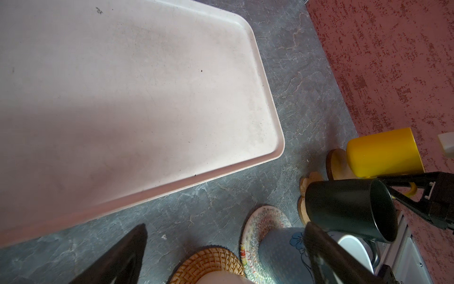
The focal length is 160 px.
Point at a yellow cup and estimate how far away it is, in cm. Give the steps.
Pixel: (380, 154)
Edge pixels: (380, 133), (387, 174)
Size in the image = sqrt((387 - 380)^2 + (174 - 133)^2) = 42 px
Physical size: about 7.2 cm
Distance = focal length * physical size / size in the image = 160 * 7.2 / 42 = 27.4 cm
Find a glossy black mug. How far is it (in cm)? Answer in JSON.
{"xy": [349, 206], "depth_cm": 23.4}
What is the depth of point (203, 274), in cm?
18.5
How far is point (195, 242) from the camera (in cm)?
19.4
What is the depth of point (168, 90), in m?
0.22
